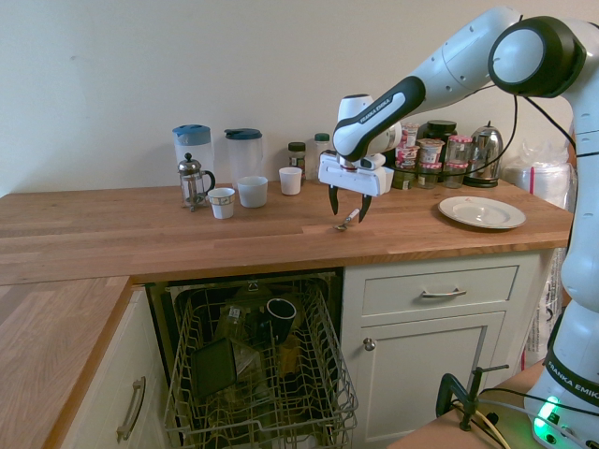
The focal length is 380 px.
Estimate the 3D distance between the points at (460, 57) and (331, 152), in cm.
45.4
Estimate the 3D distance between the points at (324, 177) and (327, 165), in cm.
4.0
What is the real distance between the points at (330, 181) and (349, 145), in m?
0.247
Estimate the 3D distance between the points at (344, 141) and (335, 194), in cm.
27.3
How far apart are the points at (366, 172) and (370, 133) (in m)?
0.198
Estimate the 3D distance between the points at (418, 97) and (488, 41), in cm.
13.9
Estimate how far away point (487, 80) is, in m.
0.661
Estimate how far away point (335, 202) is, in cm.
110.5
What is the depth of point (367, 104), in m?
0.903
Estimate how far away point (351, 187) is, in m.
1.039
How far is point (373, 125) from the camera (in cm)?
78.1
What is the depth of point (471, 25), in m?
0.627
